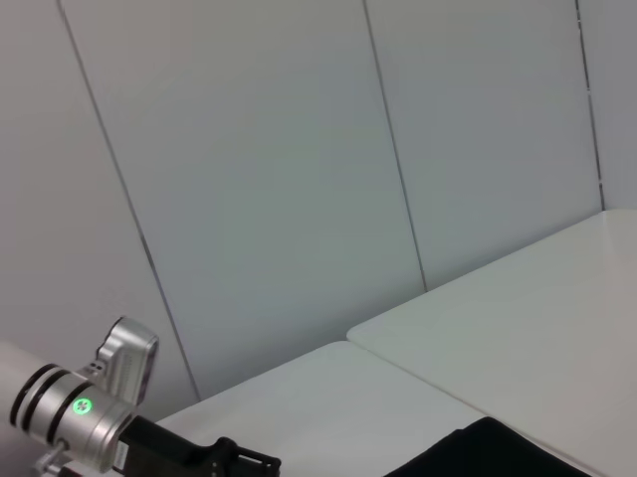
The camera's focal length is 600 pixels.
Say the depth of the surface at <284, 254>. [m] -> 0.86 m.
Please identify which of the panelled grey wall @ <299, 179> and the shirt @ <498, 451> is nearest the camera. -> The shirt.
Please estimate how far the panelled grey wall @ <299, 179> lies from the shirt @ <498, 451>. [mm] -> 454 mm.
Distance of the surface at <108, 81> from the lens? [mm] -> 732 mm.
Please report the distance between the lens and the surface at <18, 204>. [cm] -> 73 cm.
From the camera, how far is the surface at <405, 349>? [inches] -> 30 in.
